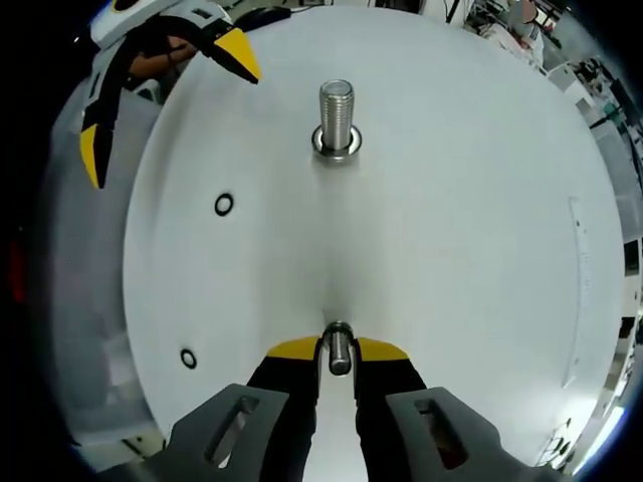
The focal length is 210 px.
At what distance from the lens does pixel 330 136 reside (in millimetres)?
125

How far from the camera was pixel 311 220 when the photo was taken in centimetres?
14.7

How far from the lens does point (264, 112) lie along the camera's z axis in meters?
0.164

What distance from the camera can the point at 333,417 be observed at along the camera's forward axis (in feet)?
0.411

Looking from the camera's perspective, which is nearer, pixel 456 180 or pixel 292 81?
pixel 456 180

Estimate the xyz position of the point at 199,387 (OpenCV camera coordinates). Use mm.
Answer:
(-112, 123, 130)

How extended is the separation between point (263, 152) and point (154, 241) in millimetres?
131

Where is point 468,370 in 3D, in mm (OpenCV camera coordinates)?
(116, 103, 126)

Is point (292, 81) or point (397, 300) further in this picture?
point (292, 81)

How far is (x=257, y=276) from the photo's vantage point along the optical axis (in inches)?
5.62

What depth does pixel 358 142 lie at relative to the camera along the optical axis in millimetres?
137

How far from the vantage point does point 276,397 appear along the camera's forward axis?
2.12 inches

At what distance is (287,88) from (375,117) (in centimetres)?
9.4

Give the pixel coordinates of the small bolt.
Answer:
(340, 352)

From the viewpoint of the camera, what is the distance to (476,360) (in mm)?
127

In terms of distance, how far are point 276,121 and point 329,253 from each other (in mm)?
126

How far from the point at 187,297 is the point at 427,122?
0.260 meters
